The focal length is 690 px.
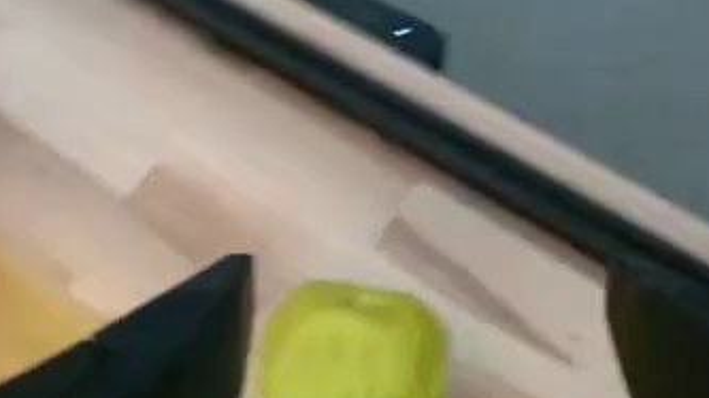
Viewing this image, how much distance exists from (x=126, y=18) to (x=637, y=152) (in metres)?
1.070

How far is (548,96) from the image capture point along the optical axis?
1.289 meters

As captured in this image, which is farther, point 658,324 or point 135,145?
point 135,145

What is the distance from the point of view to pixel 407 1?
1.380m

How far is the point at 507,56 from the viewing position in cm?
132.3

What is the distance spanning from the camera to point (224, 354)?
0.092m

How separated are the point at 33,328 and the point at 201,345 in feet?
0.922

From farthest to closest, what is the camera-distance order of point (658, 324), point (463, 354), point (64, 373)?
point (463, 354) → point (658, 324) → point (64, 373)

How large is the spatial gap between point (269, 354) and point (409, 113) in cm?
14.0

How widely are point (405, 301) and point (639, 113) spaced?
113.7 cm

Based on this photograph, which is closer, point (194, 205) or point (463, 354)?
point (463, 354)

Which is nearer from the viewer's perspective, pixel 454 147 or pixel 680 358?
pixel 680 358

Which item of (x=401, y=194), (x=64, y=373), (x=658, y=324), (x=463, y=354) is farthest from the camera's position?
(x=401, y=194)

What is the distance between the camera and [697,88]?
127.4 cm

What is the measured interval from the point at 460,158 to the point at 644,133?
1040mm

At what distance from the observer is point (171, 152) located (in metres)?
0.354

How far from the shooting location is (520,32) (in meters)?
1.337

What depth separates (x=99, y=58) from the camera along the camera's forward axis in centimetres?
37.5

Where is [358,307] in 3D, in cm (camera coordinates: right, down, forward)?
(0.2, 3.9, 25.6)

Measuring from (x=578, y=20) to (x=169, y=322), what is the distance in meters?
1.392

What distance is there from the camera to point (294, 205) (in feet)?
1.118

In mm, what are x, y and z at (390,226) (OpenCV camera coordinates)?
(18, 13, 334)

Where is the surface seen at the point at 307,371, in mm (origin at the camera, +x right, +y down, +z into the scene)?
(-16, 61, 249)
